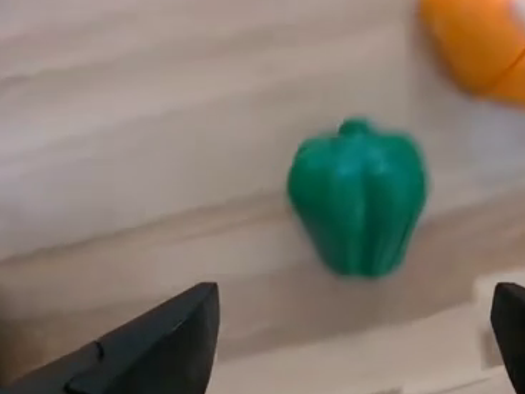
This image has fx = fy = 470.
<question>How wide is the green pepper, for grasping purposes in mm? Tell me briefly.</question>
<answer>Close to 47 millimeters.</answer>
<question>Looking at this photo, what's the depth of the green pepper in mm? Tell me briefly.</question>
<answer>Depth: 151 millimeters.</answer>
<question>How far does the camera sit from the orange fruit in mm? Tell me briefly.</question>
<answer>The camera is 150 millimeters from the orange fruit.</answer>
